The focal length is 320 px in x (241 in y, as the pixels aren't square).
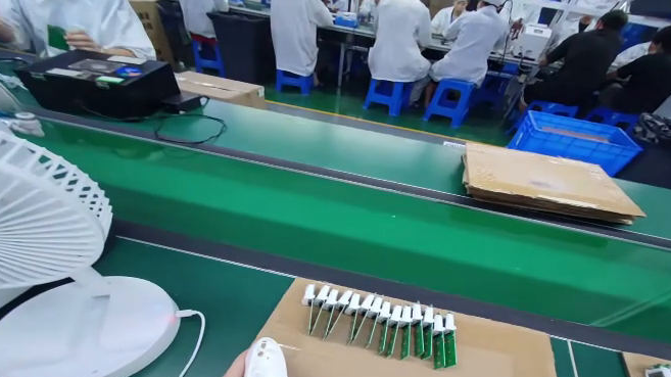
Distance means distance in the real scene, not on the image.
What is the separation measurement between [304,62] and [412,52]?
1.217 meters

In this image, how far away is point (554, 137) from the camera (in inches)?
65.61

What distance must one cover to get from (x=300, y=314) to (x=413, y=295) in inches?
6.51

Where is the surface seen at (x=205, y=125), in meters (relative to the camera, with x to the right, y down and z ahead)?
(-0.340, -0.206, 0.975)

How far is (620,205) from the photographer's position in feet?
2.056

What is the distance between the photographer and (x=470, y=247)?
21.58 inches

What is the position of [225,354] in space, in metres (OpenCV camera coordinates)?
(-0.130, 0.252, 0.335)

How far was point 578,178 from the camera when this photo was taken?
0.712 meters

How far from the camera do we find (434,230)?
0.597 m

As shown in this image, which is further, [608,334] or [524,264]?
[524,264]

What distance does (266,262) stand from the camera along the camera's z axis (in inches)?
18.47

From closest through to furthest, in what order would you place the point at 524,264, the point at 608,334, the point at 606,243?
the point at 608,334 → the point at 524,264 → the point at 606,243

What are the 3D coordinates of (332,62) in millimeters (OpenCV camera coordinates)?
(0, -1986, 4635)

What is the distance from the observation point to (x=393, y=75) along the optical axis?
330.5cm

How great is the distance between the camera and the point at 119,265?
45.4cm

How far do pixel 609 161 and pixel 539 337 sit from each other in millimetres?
1838

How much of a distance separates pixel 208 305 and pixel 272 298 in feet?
0.268

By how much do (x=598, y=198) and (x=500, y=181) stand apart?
0.209 m

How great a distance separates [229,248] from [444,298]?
34.0 cm

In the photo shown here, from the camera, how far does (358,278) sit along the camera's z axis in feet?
1.460

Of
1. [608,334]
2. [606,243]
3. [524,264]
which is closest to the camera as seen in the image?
[608,334]

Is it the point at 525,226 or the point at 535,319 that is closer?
the point at 535,319
